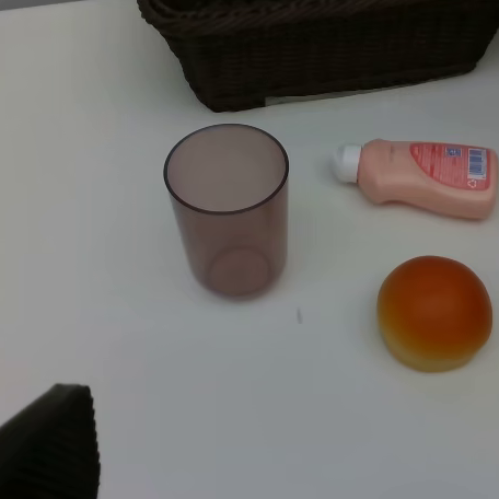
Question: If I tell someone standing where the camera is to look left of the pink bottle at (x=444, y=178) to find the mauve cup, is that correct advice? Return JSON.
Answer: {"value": "yes"}

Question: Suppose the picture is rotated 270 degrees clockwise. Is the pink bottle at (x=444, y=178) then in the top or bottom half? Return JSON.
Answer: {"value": "top"}

